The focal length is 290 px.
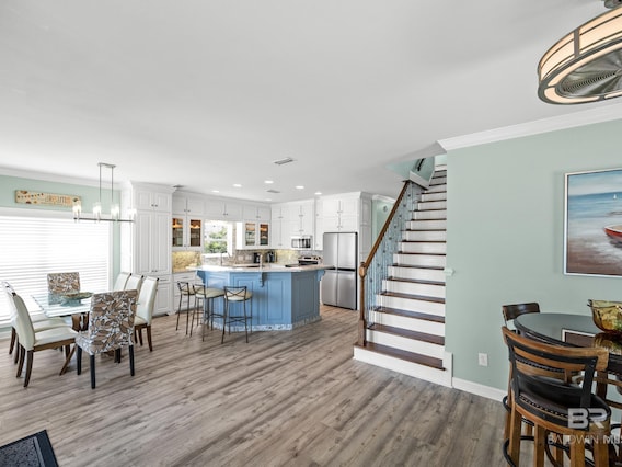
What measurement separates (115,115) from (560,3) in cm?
305

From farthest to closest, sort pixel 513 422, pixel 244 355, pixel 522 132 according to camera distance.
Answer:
pixel 244 355 → pixel 522 132 → pixel 513 422

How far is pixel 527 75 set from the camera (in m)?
1.93

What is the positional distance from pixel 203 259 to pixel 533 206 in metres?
6.30

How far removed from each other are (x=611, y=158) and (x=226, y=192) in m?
5.96

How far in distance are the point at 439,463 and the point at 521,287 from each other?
170cm

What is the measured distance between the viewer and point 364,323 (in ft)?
12.7

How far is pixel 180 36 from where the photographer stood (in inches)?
61.0

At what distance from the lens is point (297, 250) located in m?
8.10

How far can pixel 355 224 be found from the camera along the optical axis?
670 centimetres

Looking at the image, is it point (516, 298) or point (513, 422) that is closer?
point (513, 422)

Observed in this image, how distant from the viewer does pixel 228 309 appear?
513 cm

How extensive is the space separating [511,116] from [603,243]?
4.16 feet

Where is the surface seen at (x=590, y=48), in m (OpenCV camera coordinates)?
(1.03, -0.68, 1.10)

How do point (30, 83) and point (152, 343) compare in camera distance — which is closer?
point (30, 83)

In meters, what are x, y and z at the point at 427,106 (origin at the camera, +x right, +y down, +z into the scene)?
(0.94, -1.02, 2.39)

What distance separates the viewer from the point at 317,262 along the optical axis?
737cm

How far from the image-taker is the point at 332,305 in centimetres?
692

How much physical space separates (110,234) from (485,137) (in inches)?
245

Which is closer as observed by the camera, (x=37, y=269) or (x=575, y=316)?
(x=575, y=316)

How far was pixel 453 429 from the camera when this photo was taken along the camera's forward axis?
2.44m

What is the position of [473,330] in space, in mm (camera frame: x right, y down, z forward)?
(1657, 988, 3037)

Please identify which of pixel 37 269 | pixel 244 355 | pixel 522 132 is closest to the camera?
pixel 522 132
